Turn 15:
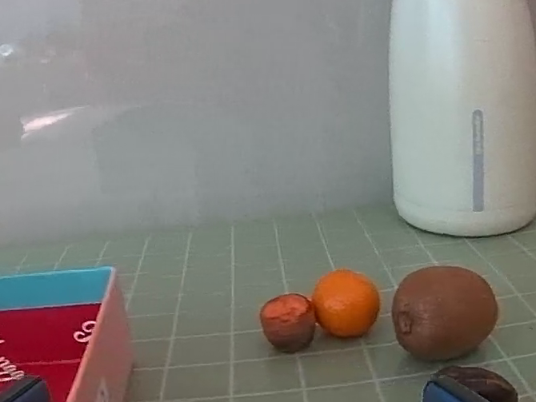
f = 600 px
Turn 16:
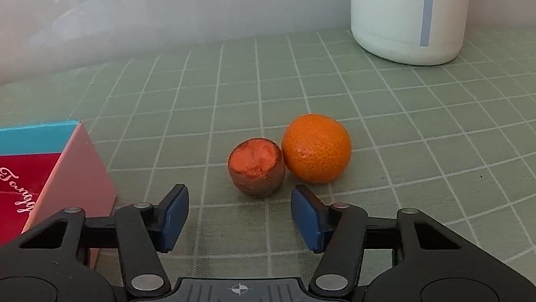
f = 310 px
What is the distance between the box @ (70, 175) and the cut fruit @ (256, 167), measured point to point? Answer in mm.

95 mm.

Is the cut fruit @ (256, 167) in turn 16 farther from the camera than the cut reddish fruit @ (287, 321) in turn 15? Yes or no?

No.

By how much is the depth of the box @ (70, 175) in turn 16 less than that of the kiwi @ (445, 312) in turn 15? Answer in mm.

150 mm.

